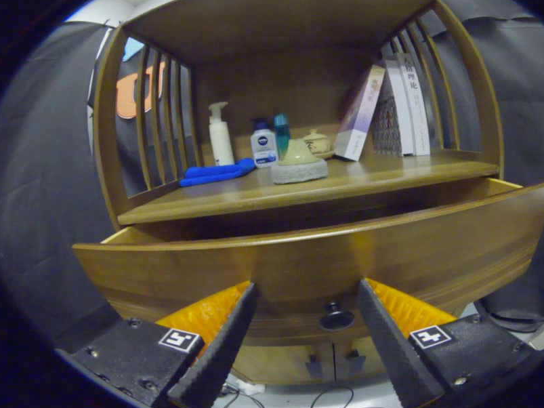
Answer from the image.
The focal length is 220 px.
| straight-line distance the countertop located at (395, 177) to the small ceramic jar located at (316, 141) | 276 millimeters |
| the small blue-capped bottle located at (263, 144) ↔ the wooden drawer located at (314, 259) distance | 427 millimeters |
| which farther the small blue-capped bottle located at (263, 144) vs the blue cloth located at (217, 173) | the small blue-capped bottle |
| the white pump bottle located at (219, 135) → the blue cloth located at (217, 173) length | 118 millimeters |
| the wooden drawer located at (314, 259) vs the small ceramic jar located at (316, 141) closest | the wooden drawer |
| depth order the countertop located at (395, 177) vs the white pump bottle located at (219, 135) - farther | the white pump bottle |
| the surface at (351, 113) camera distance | 408 millimeters |
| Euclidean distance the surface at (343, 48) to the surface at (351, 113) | 263 millimeters |
